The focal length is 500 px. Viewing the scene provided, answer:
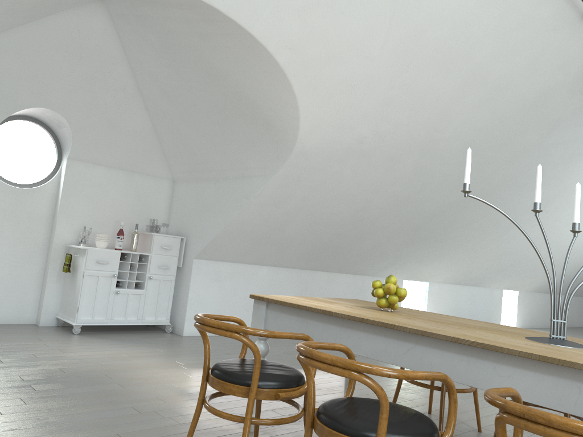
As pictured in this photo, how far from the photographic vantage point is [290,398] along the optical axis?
2274 millimetres

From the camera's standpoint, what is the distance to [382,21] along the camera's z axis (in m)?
3.96

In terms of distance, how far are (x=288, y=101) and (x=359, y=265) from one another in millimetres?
3987

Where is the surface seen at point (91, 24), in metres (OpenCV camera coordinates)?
(-1.85, -1.66, 4.69)

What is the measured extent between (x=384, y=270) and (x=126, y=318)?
431cm

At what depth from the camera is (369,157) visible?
546cm

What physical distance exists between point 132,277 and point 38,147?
110ft

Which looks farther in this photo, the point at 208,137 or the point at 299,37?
the point at 208,137

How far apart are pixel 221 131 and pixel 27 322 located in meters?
3.00

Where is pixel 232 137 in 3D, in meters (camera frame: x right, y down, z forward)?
(-0.62, -0.68, 5.28)

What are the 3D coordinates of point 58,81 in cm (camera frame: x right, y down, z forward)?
(-230, -120, 498)

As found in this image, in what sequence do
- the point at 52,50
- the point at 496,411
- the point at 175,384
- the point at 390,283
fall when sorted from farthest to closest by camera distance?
the point at 52,50
the point at 496,411
the point at 175,384
the point at 390,283

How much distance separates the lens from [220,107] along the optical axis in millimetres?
4973

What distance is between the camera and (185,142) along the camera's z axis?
5.77 m

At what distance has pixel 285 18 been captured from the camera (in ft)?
11.9

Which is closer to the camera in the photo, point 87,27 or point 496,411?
point 496,411

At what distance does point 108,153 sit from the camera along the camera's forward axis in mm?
5880

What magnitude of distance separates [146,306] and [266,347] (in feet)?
10.5

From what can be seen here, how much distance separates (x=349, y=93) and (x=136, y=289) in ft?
10.7

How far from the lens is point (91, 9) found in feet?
15.0

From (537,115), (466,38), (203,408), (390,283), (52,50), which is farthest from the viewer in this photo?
(537,115)

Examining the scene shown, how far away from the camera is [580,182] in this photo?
796 centimetres

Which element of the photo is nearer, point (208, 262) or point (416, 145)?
point (416, 145)
